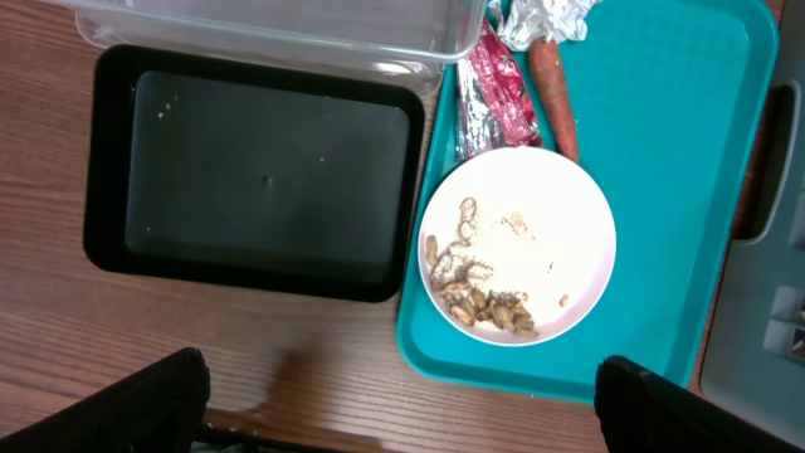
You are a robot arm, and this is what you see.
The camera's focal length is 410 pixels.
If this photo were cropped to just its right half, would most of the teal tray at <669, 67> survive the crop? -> yes
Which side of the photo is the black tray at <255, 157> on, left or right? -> left
